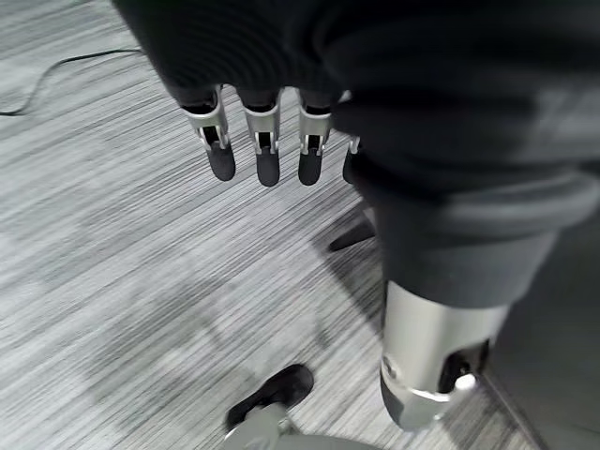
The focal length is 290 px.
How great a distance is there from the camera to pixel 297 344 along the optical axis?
0.613m

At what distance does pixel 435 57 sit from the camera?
4.4cm

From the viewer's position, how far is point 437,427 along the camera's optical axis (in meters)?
0.650

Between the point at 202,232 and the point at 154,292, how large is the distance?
5.98 inches

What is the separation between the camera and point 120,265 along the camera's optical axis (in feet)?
1.851

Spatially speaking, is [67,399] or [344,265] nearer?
[67,399]

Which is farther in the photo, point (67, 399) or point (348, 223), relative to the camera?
point (348, 223)

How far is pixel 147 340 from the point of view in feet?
1.785

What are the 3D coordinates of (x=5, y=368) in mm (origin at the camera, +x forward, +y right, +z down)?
(480, -502, 211)

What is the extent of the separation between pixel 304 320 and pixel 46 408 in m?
0.466

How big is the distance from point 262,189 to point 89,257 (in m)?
0.368

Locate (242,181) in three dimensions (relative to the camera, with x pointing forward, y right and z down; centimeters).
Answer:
(68.0, -15.0, -14.2)

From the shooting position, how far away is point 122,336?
53.6cm

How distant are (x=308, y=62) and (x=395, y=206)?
1.41 inches

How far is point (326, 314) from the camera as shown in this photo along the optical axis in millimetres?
648

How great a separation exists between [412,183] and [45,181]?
2.431ft

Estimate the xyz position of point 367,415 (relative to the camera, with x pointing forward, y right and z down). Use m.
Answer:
(0.614, 0.128, 0.362)

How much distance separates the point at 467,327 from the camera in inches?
3.52

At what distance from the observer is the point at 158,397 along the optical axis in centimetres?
52.8

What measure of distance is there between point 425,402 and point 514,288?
94 mm
